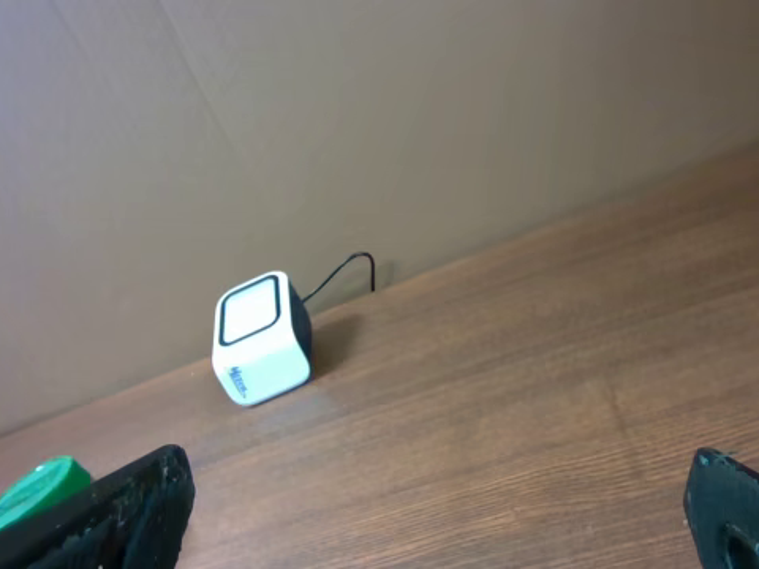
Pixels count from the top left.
Identify whether the green lid is left or right of the gripper in the image. left
